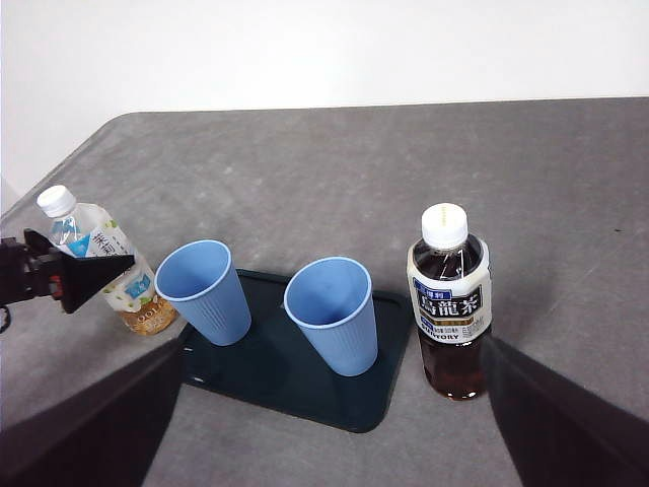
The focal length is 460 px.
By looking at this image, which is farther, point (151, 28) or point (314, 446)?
point (151, 28)

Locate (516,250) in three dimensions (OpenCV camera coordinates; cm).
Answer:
(21.6, 0.9, 53.8)

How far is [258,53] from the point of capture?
0.837 metres

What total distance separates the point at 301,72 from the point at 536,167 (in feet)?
1.469

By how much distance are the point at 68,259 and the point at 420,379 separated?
362 mm

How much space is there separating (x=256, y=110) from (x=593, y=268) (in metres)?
0.679

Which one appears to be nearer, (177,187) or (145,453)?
(145,453)

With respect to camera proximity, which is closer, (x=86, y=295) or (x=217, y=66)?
(x=86, y=295)

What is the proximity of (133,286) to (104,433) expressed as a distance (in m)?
0.469

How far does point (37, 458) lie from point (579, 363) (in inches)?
18.20

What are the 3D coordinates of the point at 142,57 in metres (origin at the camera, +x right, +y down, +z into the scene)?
(-0.381, -0.371, 0.921)

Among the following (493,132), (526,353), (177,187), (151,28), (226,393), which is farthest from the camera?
(151,28)

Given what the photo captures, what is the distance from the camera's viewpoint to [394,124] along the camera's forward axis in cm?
77.9

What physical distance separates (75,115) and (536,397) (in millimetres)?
1248

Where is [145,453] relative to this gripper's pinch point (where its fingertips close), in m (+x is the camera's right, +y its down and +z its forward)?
(-0.042, 0.017, -0.021)

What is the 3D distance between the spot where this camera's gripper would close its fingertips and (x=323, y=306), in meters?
0.355

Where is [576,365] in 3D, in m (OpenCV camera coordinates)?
(0.228, 0.116, 0.431)

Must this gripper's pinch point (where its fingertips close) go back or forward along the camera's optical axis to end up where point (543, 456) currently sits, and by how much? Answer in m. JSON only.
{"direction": "back", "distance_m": 0.030}

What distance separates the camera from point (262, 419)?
1.518ft

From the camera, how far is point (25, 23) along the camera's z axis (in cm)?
93.7

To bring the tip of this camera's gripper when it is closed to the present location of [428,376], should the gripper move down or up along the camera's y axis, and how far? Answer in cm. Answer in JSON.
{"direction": "down", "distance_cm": 10.0}

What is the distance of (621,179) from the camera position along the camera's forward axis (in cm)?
57.7

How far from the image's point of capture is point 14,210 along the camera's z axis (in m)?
0.868

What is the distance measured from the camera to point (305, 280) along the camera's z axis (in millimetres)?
450

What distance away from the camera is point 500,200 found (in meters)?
0.600

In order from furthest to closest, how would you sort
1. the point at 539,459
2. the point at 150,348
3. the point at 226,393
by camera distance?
the point at 150,348
the point at 226,393
the point at 539,459

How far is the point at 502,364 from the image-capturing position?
0.350ft
